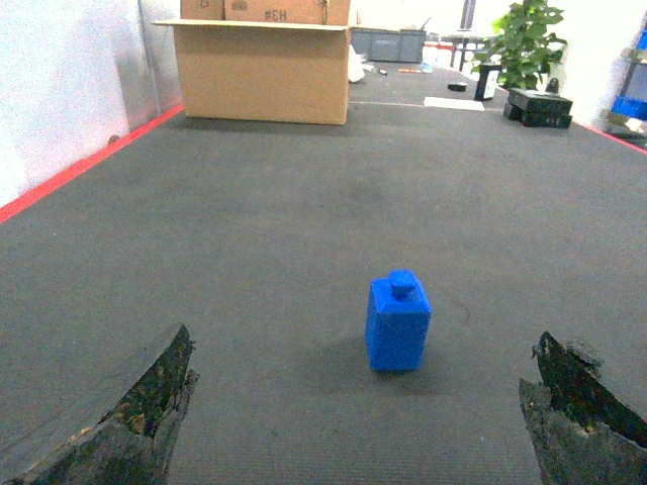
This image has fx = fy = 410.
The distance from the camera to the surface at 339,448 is 12.1 in.
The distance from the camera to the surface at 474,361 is 15.2 in.
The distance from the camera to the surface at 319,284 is 19.1 in.
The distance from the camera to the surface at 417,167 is 34.7 in.
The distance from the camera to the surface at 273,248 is 22.0 in.
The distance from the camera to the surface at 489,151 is 39.6 in.
